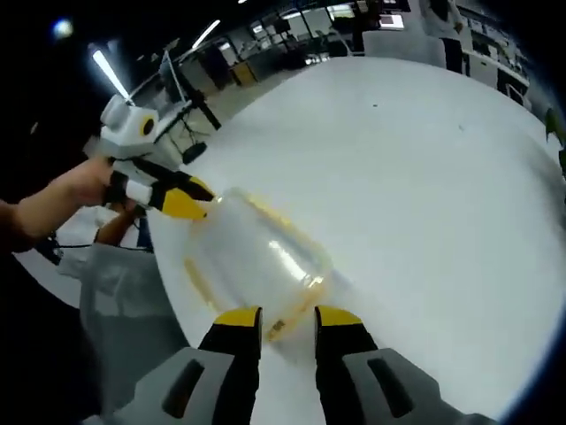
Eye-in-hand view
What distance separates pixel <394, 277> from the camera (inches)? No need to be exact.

Roughly 7 inches

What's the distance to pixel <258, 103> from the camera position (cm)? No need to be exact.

Roughly 62 centimetres

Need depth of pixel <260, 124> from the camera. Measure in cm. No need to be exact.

Roughly 48 centimetres

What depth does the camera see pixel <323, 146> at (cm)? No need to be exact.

Roughly 33 centimetres

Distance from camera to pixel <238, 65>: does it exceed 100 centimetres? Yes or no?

Yes

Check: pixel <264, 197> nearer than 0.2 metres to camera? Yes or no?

No

